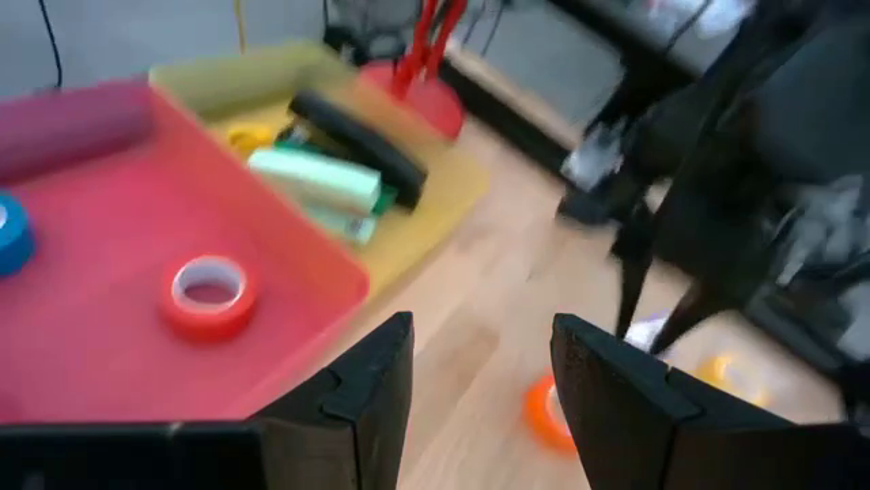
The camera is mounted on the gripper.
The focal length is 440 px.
[request] Which side of the red tape roll seen at (207, 321) do I put my fingers on to slide it farther from the gripper, right or left, in the camera view?
[reply] right
[request] With 12 o'clock as straight ahead, which is closer to the direction of the blue tape roll seen at (16, 236) for a viewer in front of the camera looking back at it: 3 o'clock or 9 o'clock?
[reply] 3 o'clock
[request] Suppose the blue tape roll seen at (16, 236) stays put and the red tape roll seen at (207, 321) gets nudged toward it. Seen from the camera, does the red tape roll seen at (207, 321) slide right or left?
[reply] left
